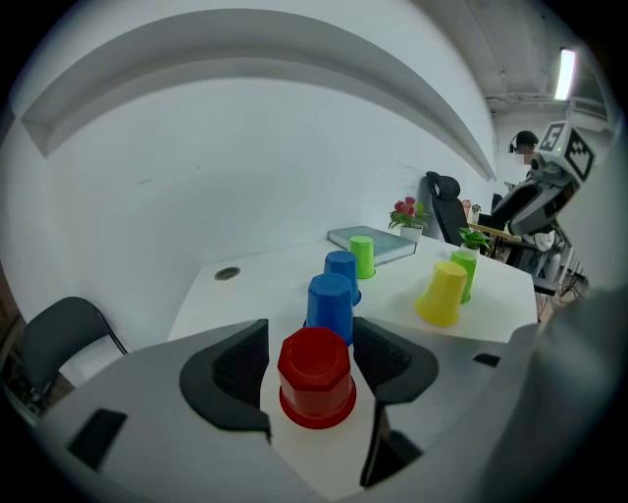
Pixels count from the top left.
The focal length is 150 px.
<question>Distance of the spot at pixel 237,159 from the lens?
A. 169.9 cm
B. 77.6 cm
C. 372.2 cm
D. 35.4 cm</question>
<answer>D</answer>
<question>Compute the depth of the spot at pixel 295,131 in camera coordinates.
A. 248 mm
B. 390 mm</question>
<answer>B</answer>
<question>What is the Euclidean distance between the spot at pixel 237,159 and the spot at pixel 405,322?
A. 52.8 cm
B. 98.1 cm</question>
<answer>A</answer>
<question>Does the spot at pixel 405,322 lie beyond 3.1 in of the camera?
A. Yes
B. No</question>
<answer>A</answer>
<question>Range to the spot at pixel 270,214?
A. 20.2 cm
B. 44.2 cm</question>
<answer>B</answer>
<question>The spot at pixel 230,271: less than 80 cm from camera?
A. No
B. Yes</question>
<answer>B</answer>
